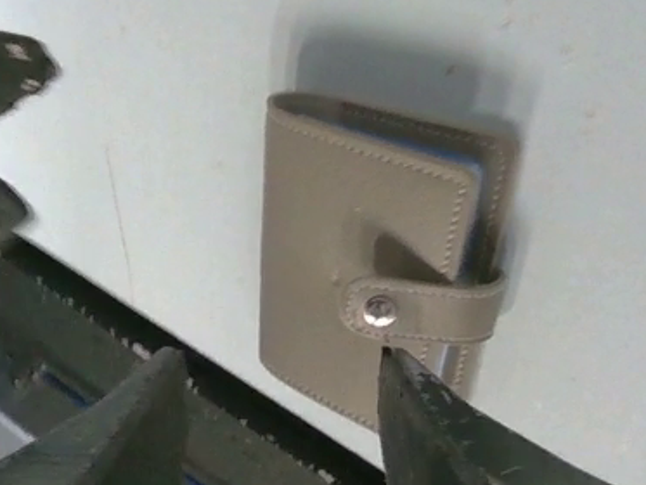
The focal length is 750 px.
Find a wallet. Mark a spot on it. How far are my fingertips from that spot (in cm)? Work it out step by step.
Where the fingertips would meet: pixel (282, 364), depth ≈ 14.9 cm
Wallet: pixel (388, 184), depth ≈ 21.8 cm
Forward = object depth - fingertip depth = 21.8 - 14.9 = 6.9 cm
Right of the fingertips ≈ 3.1 cm
Down from the fingertips ≈ -4.5 cm
Straight-line distance = √(forward² + right² + down²) = √(6.9² + 3.1² + (-4.5)²) = 8.8 cm
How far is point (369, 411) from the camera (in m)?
0.261
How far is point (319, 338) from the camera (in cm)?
26.2
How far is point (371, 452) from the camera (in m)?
0.299
